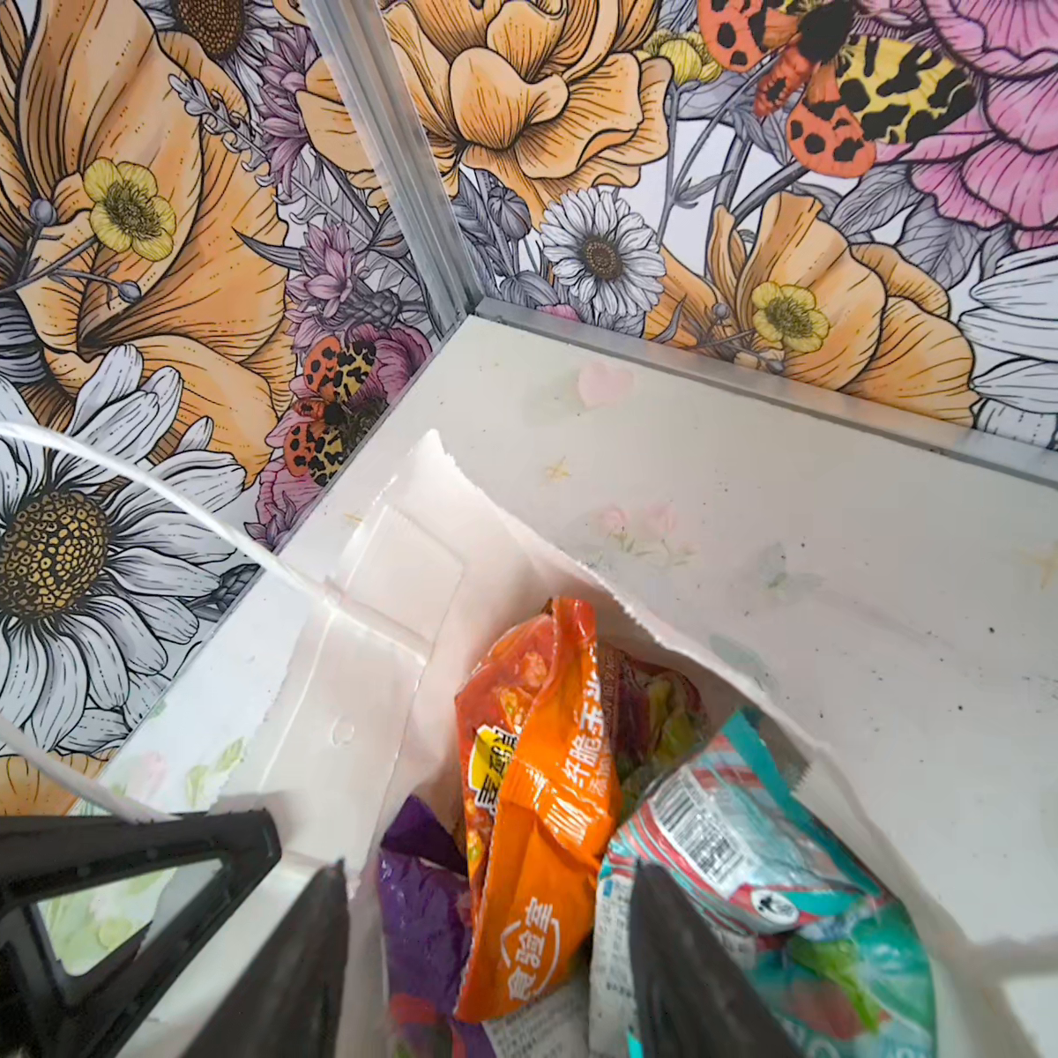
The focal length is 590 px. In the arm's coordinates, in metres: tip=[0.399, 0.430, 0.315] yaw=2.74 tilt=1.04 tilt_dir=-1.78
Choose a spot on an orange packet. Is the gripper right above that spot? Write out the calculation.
Orange packet: at (535, 865)
Spot straight below the gripper: (595, 919)
Error right in the image ≈ -0.014 m
Error up in the image ≈ 0.013 m
Image right, in the arm's axes = (cos(yaw), sin(yaw)) = (cos(2.74), sin(2.74)) = (-0.920, 0.391)
Image up, in the arm's axes = (-sin(yaw), cos(yaw)) = (-0.391, -0.920)
Move = error right * image right + error up * image up = -0.014 * (-0.920, 0.391) + 0.013 * (-0.391, -0.920) = (0.008, -0.017) m
New position = tip + move = (0.399, 0.430) + (0.008, -0.017) = (0.407, 0.413) m
Distance to move = sqrt(0.008^2 + (-0.017)^2) = 0.019 m
Lined up (within 0.02 m)? 0.019 < 0.02, so yes
